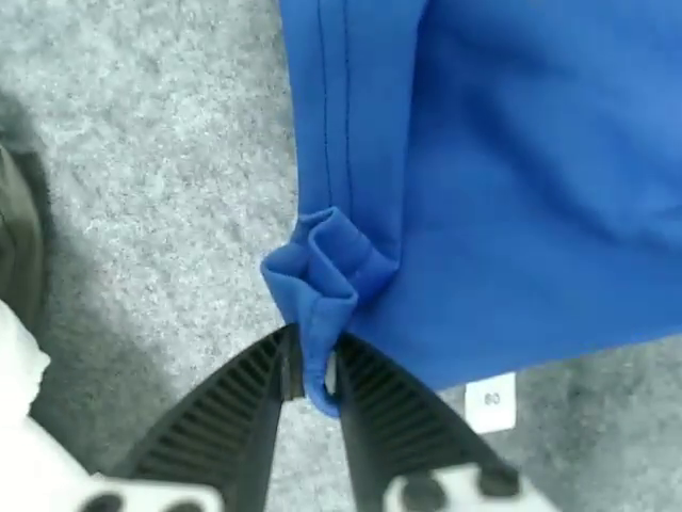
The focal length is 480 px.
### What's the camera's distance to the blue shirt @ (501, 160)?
Roughly 15.8 centimeters.

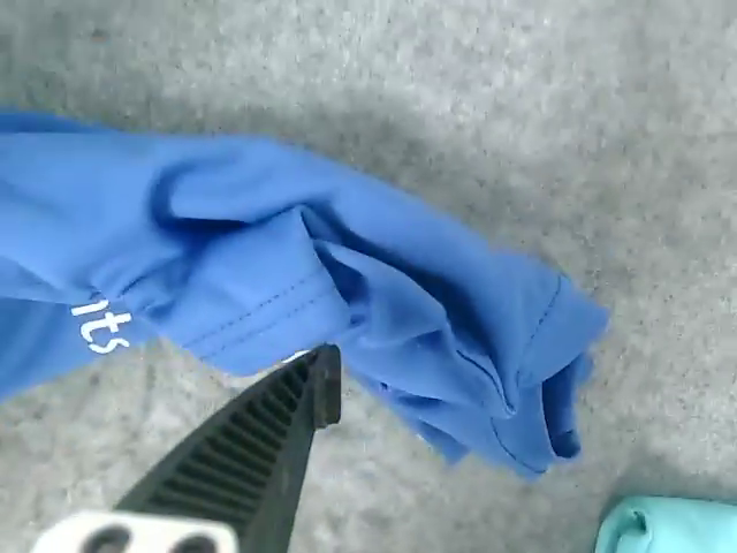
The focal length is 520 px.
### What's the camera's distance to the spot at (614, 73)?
Roughly 21.1 centimeters.

